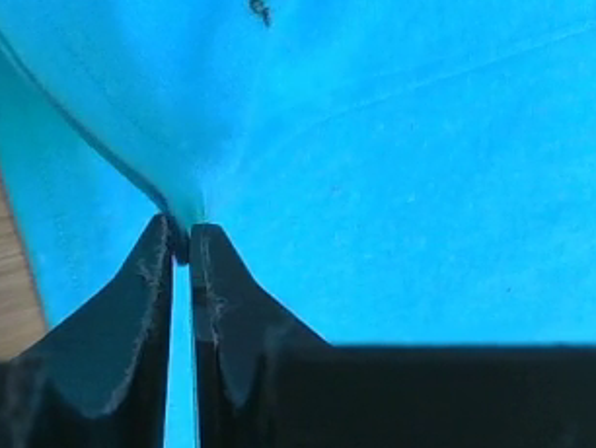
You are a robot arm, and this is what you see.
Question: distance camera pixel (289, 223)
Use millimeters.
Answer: 232mm.

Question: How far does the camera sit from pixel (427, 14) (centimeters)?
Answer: 21.5cm.

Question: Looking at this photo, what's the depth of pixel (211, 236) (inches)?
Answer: 5.5in.

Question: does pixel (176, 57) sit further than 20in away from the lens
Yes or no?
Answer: No.

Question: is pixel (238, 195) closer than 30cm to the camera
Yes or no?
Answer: Yes.

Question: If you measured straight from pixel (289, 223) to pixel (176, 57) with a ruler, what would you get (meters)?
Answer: 0.062m.

